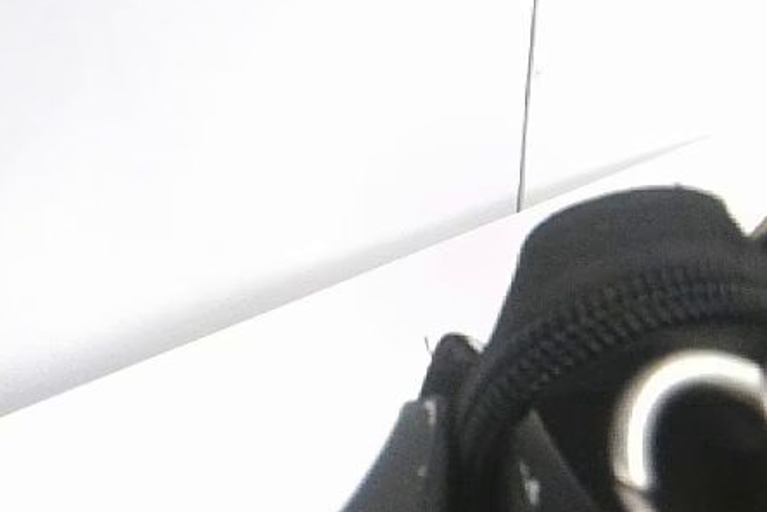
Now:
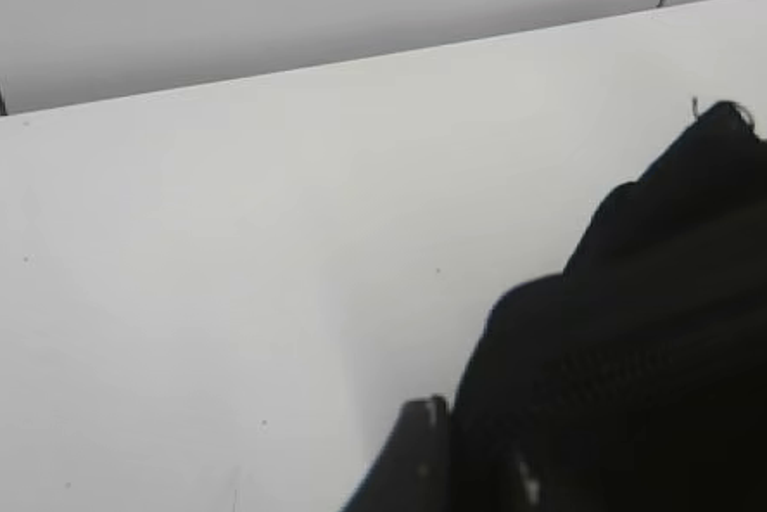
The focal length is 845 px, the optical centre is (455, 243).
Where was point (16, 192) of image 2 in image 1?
out of view
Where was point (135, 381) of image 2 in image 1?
out of view
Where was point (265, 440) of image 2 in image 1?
out of view
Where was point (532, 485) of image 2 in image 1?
on the gripper
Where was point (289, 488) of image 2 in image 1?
out of view
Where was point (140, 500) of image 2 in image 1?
out of view
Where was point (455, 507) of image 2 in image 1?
on the gripper
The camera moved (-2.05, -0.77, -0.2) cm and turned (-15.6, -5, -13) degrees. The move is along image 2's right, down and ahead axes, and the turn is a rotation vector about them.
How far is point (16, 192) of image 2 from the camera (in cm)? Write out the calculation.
Match in image 1: out of view, so can't triangulate
Depth by eye ≈ 36.2 cm
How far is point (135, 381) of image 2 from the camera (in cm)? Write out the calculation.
Match in image 1: out of view, so can't triangulate
Depth by eye ≈ 31.7 cm
